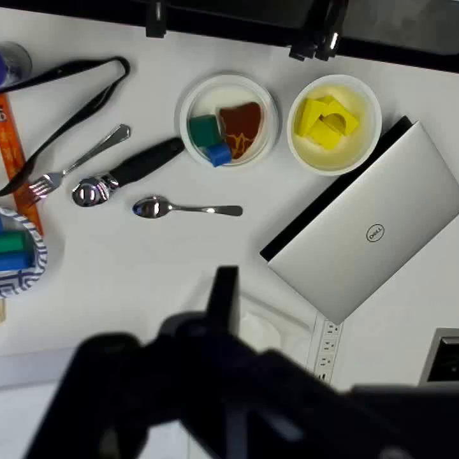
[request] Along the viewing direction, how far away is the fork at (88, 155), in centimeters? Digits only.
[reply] 68.9
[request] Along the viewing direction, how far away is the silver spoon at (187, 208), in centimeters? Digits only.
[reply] 77.2
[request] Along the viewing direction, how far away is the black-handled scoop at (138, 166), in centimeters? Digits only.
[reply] 69.7
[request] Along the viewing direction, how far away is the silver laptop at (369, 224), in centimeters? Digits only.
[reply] 81.2
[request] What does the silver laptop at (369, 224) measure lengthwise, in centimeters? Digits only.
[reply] 34.0
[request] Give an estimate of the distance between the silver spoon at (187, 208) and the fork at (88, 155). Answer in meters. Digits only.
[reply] 0.171
